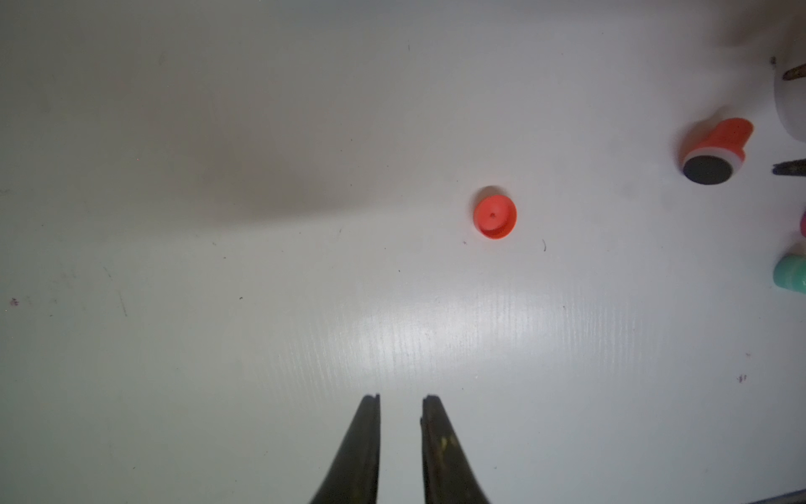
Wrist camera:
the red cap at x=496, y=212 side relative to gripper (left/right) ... Right.
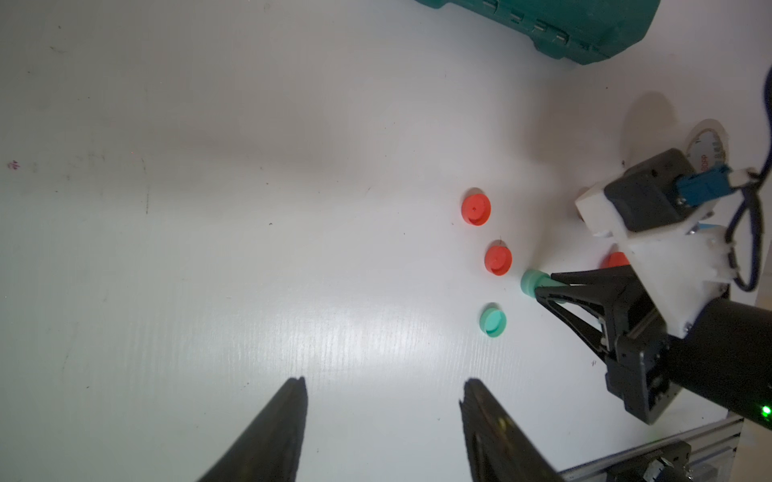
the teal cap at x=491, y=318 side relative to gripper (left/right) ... Right.
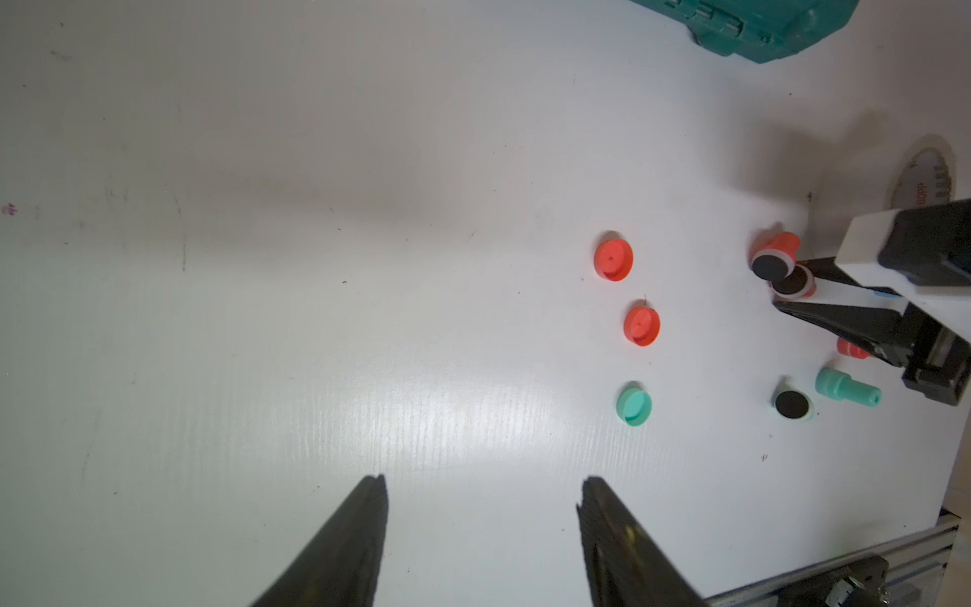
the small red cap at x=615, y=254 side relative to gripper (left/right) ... Right.
